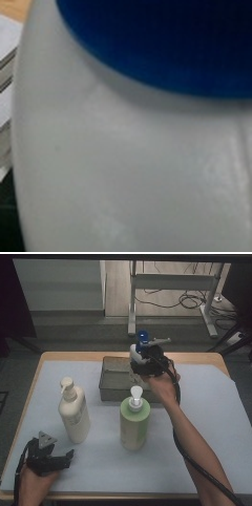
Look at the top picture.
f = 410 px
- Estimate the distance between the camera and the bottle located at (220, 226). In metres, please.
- 0.059 m
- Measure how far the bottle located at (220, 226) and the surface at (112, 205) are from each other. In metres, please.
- 0.017 m
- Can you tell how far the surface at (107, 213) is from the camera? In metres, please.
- 0.064 m
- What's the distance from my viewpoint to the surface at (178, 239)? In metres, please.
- 0.059 m
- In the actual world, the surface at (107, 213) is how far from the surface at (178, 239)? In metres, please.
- 0.012 m
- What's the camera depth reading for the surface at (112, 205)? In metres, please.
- 0.064 m
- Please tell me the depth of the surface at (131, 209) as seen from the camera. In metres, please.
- 0.063 m
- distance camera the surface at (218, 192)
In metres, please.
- 0.061 m
